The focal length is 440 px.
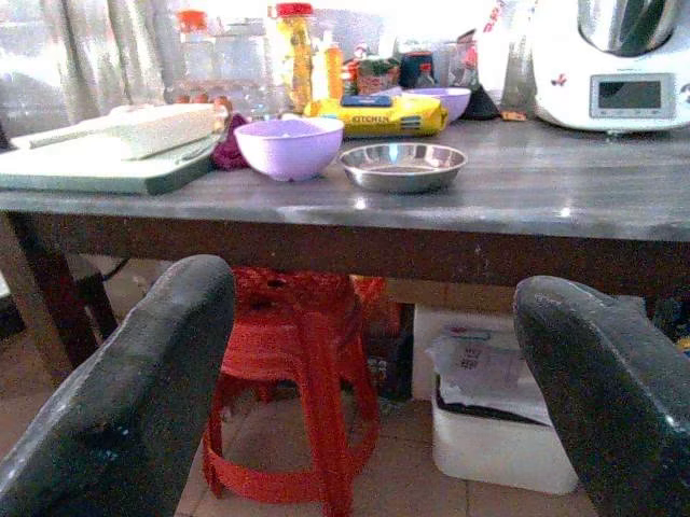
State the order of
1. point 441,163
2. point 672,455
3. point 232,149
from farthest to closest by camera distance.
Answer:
point 232,149 → point 441,163 → point 672,455

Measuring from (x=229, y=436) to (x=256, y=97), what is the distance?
0.786m

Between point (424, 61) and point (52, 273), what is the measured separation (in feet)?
2.572

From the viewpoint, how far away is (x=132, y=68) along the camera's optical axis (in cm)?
105.9

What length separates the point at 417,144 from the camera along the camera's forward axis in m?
0.559

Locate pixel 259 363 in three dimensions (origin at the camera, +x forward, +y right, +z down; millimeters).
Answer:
(708, -144, 175)

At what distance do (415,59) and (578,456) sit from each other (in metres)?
0.953

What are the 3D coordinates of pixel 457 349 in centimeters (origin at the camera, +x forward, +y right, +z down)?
(91.4, 22.8, 19.6)

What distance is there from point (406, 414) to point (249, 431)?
1.253 ft

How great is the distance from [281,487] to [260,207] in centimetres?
60.2

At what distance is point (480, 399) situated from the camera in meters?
0.801

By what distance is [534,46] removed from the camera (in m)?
0.749

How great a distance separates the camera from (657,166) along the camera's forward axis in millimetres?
540

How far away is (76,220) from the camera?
0.537 m

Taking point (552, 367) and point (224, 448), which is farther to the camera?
point (224, 448)

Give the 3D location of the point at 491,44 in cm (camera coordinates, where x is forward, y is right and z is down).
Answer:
(86.6, 28.3, -41.8)

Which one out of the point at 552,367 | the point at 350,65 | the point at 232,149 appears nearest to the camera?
the point at 552,367

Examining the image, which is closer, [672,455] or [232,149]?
[672,455]

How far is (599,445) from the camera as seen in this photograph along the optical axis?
0.072m

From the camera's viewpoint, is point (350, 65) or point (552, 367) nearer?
point (552, 367)

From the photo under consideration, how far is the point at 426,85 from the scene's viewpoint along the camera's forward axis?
0.908m

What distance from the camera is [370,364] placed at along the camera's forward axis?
3.608 ft

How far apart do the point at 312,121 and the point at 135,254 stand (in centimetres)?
28.8
